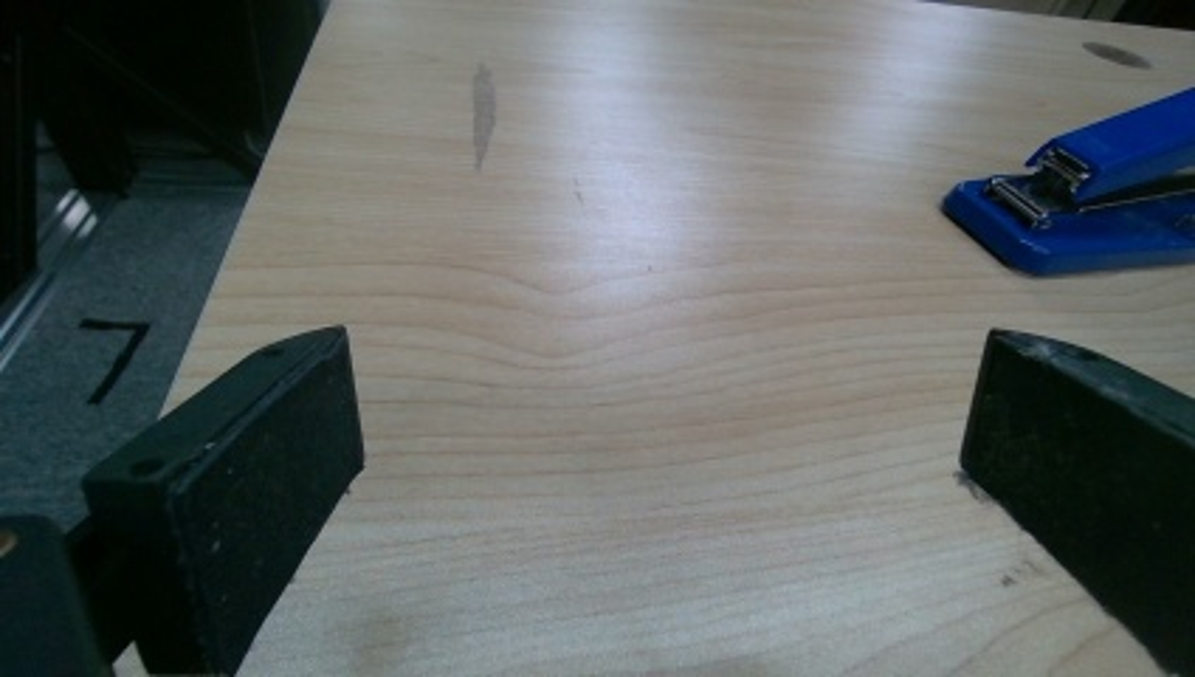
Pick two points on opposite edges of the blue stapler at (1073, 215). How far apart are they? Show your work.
Physical size ≈ 5.1 cm
Edge pixels: (1066, 134), (1079, 272)
Size in pixels = √((1079 − 1066)² + (272 − 134)²) = 139 px
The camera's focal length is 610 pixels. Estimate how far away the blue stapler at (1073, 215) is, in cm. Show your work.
Depth = focal length × physical size ÷ size in pixels = 610 × 5.1 ÷ 139 = 22.4 cm
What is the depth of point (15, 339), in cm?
101.0
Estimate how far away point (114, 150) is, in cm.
126.1
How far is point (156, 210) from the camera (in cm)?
127.5
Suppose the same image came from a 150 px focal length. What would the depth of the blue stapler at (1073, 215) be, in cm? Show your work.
Depth = focal length × physical size ÷ size in pixels = 150 × 5.1 ÷ 139 = 5.5 cm
